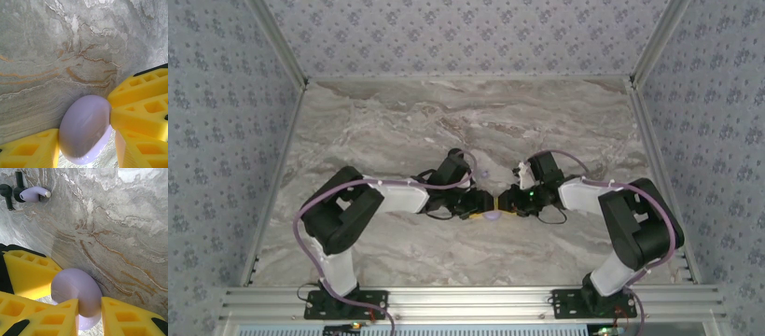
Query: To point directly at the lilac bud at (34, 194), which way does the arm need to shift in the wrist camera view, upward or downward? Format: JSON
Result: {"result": "up"}
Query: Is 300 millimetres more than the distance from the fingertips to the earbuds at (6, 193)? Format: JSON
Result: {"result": true}
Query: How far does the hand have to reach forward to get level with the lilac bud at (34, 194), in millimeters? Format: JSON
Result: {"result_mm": 67}
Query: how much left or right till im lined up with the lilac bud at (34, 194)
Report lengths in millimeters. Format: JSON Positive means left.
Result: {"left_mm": 51}
